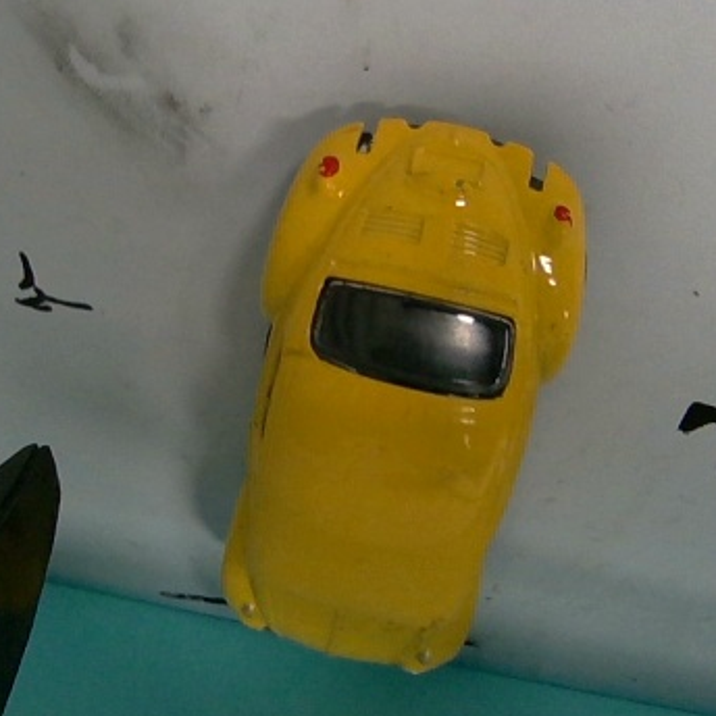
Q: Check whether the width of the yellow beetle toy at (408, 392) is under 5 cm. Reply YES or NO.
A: YES
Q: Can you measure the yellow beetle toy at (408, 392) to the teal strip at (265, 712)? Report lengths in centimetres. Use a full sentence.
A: A straight line from the yellow beetle toy at (408, 392) to the teal strip at (265, 712) would be 9.8 cm long.
